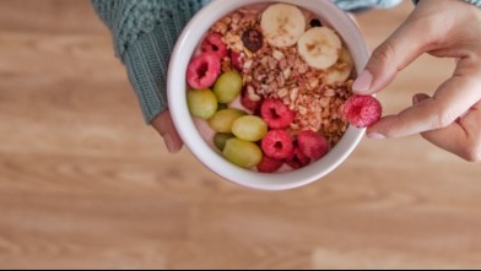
Work out how far the raspberry at (362, 110) is from the camera's viewpoint.
63.6cm
Please determine how far apart the grape at (242, 152) and the banana slice at (282, 25) are.
9.0cm
What's the distance between the breakfast bowl of fruit at (270, 86) and the raspberry at (362, 110)?
7.5cm
Estimate how far from the lens the grape at (242, 152) is.
68.4cm
What is the depth value of pixel (339, 136)?
68.3cm
Depth to the breakfast bowl of fruit at (270, 86), please.
68.2cm
Tell me how far into the scene the banana slice at (282, 25) sits, measured from the camera.
68.6cm
Depth reading at the white ceramic bowl at (194, 42)?
67.7cm
